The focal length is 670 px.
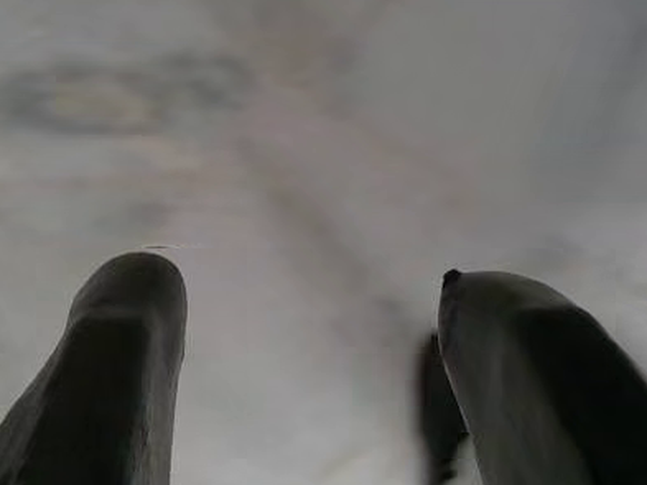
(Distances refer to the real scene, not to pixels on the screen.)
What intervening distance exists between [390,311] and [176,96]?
11.90 inches

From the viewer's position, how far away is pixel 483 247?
649 millimetres

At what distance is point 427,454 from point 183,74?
17.31 inches

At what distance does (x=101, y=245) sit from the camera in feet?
2.152

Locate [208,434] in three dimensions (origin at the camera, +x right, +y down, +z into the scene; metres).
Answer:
(-0.111, 0.185, 0.642)

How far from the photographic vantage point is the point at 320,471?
0.636 metres

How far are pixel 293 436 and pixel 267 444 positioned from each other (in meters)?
0.027

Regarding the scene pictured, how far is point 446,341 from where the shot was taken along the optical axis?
104 mm

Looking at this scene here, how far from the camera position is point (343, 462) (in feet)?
2.085

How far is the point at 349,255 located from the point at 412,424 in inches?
6.53

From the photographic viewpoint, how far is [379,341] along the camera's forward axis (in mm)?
639

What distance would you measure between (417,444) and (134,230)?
337 millimetres

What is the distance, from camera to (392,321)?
0.640 metres

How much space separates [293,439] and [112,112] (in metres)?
0.379

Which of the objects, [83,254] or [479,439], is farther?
[83,254]

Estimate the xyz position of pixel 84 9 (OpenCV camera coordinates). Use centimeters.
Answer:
(-26.9, -26.4, 72.5)

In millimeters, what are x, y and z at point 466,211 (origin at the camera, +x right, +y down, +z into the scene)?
(134, -30, 653)

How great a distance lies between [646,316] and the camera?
643 mm

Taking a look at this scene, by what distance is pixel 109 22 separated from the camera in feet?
2.344
